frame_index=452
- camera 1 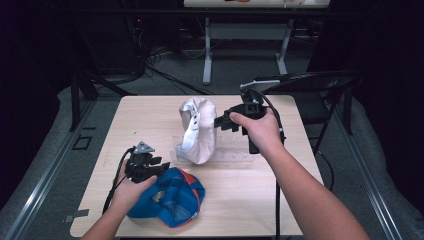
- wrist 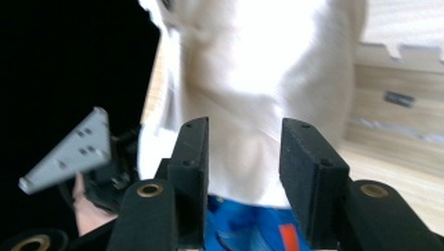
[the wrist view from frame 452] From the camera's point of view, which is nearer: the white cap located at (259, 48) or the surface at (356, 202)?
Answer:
The surface at (356, 202)
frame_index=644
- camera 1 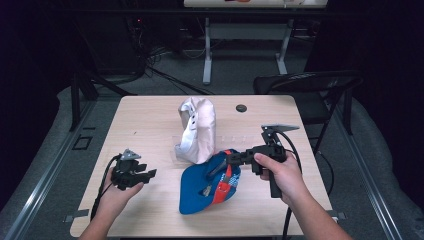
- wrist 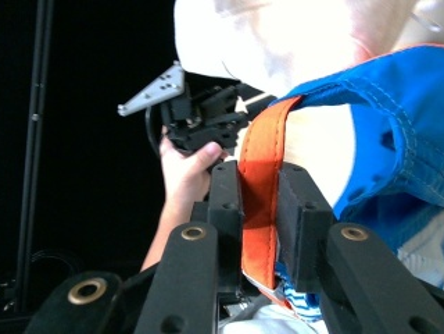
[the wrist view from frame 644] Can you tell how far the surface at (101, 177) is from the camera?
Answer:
Roughly 115.9 cm
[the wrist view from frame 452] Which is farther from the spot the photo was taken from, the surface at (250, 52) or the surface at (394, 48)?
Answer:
The surface at (394, 48)
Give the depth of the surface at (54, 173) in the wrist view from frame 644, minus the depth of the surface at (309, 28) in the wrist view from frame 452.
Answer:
93.3 cm
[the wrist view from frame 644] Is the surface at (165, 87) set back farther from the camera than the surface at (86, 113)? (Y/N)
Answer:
N
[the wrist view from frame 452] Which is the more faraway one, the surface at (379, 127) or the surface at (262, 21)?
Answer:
The surface at (379, 127)
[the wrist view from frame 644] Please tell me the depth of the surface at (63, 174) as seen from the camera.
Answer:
Roughly 109.4 cm
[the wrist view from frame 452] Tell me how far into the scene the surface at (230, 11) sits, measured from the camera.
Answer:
Roughly 16.4 cm
